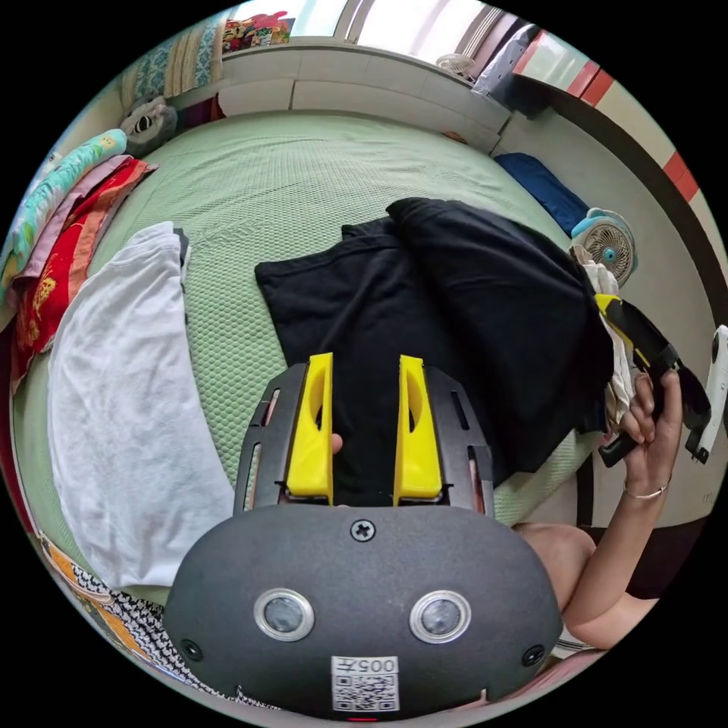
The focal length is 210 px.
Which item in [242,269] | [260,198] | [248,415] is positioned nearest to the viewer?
[248,415]

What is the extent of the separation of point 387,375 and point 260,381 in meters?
0.130

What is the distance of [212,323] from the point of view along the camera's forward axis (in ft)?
0.638

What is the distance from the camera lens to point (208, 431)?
0.153m

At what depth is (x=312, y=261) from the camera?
24.0 cm

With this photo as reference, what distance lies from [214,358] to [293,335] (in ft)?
0.289

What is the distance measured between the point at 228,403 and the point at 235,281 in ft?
0.465

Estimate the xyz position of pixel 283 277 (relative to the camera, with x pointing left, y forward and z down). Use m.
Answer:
(0.097, 0.221, -0.103)

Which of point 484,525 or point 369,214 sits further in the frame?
point 369,214

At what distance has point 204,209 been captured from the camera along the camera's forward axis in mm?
246

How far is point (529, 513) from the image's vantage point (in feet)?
0.751

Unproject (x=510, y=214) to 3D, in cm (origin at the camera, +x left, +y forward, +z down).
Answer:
(-44.6, 46.9, -47.3)

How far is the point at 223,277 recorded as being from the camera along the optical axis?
8.32 inches

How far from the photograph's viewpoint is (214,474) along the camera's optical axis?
14.6 cm

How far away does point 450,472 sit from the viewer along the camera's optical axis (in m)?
0.065

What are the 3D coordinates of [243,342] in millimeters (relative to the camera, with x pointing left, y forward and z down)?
(129, 199, -26)

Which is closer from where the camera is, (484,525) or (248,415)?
(484,525)

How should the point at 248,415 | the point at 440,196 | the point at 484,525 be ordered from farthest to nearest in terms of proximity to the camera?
the point at 440,196
the point at 248,415
the point at 484,525

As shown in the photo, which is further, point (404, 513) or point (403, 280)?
point (403, 280)

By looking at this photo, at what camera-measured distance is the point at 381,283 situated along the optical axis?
24.4cm

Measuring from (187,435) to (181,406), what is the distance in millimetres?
26

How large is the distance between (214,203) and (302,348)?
344 mm

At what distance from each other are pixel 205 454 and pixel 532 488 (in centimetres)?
42.5
